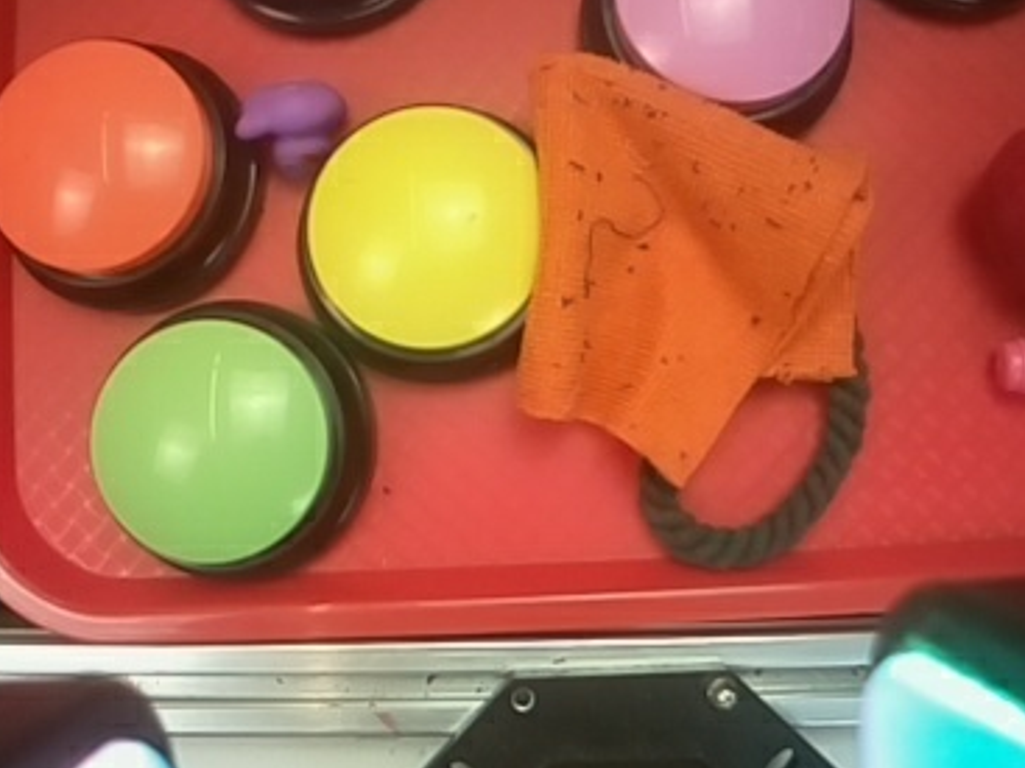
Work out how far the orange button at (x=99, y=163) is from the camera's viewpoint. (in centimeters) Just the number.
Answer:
26.4
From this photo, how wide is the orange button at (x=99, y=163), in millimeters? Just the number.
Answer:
70
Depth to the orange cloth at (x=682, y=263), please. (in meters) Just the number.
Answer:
0.268
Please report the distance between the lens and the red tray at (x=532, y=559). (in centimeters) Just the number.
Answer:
29.0
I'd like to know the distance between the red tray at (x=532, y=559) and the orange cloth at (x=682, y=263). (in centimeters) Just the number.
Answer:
10.2
